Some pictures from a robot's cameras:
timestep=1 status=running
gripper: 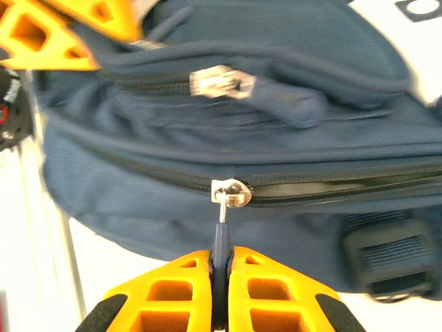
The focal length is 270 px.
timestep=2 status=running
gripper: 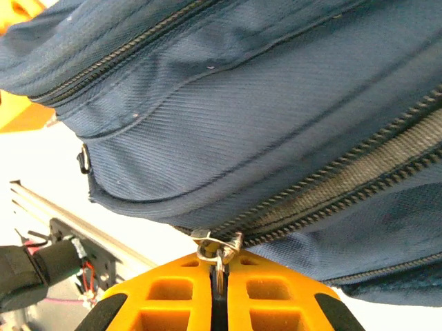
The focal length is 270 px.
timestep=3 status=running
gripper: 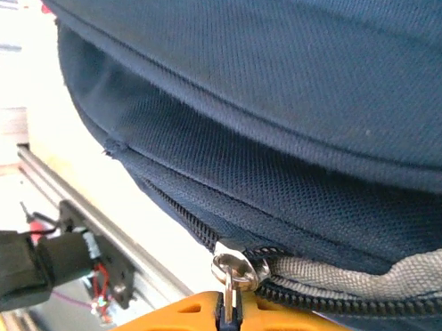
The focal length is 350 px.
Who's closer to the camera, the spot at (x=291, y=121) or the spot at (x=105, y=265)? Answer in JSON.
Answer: {"answer": "spot at (x=291, y=121)"}
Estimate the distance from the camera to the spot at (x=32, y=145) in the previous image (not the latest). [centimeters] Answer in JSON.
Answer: {"answer_cm": 52.3}
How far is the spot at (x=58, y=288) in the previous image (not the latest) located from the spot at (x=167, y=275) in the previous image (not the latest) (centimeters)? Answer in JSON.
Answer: {"answer_cm": 66.2}
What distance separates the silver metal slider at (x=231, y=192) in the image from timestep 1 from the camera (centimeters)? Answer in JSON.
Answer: {"answer_cm": 9.6}
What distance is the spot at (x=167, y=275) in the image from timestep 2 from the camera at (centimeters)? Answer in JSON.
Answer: {"answer_cm": 7.2}
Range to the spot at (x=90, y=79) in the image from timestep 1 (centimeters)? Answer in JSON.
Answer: {"answer_cm": 11.6}
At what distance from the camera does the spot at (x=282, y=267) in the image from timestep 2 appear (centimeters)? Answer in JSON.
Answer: {"answer_cm": 7.6}
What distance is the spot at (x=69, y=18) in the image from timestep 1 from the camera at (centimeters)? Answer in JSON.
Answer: {"answer_cm": 9.7}
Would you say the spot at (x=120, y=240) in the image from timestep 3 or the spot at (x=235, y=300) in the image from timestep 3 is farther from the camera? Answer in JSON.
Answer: {"answer": "spot at (x=120, y=240) in the image from timestep 3"}
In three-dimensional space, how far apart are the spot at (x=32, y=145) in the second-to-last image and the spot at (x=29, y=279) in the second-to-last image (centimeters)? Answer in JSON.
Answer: {"answer_cm": 26.1}
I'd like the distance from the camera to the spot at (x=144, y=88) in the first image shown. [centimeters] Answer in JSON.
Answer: {"answer_cm": 10.1}
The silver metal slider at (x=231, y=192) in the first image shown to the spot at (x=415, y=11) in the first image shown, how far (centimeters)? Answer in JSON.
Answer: {"answer_cm": 25.0}
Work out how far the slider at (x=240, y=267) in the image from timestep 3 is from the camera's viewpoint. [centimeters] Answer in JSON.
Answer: {"answer_cm": 8.2}
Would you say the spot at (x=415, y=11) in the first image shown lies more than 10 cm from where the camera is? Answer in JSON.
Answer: {"answer": true}
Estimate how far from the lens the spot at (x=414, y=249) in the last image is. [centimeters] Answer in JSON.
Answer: {"answer_cm": 7.0}
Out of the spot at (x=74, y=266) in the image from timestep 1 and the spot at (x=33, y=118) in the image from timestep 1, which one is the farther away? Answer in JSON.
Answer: {"answer": "spot at (x=33, y=118) in the image from timestep 1"}
